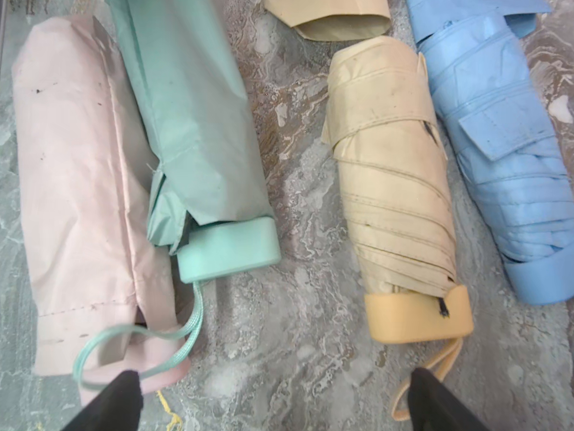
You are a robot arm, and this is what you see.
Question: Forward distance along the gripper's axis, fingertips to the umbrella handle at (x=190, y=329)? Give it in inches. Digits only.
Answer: 2.4

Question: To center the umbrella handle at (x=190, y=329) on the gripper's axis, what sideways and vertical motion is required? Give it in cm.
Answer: left by 4.2; down by 4.0

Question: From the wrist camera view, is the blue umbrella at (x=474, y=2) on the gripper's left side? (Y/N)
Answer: N

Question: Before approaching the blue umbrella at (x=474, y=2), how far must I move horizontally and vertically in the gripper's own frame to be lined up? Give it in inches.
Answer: right by 5.5; up by 4.2

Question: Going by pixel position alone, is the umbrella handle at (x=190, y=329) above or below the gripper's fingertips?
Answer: above

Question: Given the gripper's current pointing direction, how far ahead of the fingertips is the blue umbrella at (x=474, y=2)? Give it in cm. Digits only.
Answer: 19.8

